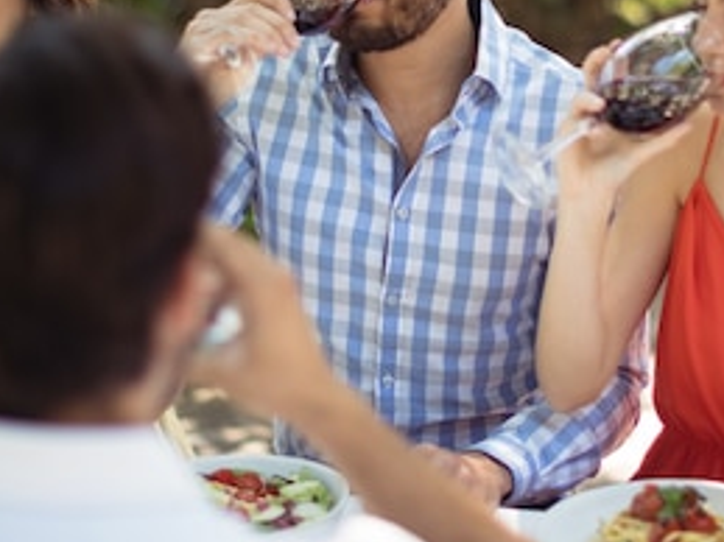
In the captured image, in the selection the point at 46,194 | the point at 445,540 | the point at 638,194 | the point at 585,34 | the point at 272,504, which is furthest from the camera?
the point at 585,34

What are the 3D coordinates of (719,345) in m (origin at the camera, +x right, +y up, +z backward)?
(0.57, -0.12, -2.87)

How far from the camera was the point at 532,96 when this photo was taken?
323 centimetres

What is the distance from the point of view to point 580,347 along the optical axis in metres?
2.86

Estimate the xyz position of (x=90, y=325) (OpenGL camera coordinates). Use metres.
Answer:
(-0.19, -0.04, -1.31)

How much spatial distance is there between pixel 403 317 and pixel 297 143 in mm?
378

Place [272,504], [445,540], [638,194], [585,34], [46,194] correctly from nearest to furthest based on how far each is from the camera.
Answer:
[46,194] → [445,540] → [272,504] → [638,194] → [585,34]

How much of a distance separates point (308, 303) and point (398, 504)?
1557 millimetres

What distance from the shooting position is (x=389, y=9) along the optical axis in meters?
3.15

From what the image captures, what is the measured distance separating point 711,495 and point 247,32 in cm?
99

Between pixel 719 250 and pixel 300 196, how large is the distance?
2.56 ft

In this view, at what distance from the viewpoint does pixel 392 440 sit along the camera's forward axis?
5.62 ft

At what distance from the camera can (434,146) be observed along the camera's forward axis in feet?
10.4

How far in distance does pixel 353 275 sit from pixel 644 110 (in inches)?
33.0

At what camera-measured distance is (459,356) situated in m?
3.16

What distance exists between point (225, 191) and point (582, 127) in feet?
3.05

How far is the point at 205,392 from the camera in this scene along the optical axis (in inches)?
250

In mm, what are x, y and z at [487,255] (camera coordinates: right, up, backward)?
(218, 27, -3139)

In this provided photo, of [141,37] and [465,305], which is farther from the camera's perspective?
[465,305]

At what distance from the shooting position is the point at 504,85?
3.22 metres

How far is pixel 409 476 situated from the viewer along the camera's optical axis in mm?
1714

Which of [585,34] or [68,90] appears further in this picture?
[585,34]
